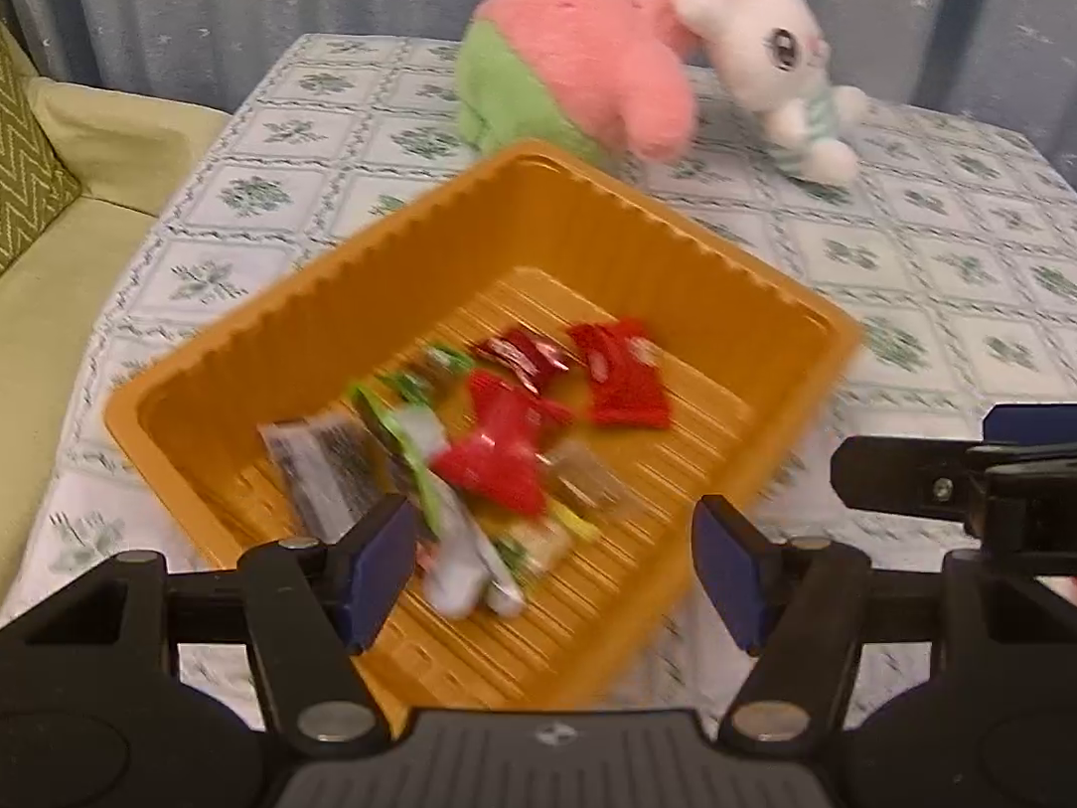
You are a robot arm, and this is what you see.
Operator: Would a ruler show the red wrapper seen at <621, 357> as wider than 2 centimeters? (yes/no)
Robot: yes
Operator: From end to end, how long is the red wrapper seen at <621, 357>? Roughly is fine.
Robot: I'd guess 5 centimeters.
Operator: Tell which is farther away: the red wrapper seen at <621, 357> or the white bunny plush.
Robot: The white bunny plush, it's more distant.
Operator: Compute the depth of the orange tray in camera coordinates. Roughly is fine.
Robot: 42 centimeters or so.
